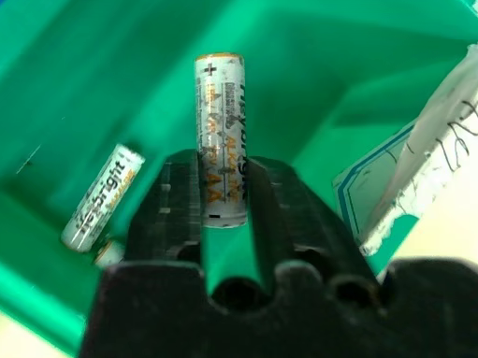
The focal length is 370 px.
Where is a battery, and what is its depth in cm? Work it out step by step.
Pixel: (220, 70)
Edge pixels: (219, 53), (224, 227)
Size in pixels = √((224 − 219)² + (227 − 53)²) = 174 px
Physical size ≈ 5.3 cm
Depth = focal length × physical size ÷ size in pixels = 370 × 5.3 ÷ 174 = 11.3 cm
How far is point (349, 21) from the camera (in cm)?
13.4
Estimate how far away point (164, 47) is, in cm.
16.8
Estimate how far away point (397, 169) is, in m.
0.107
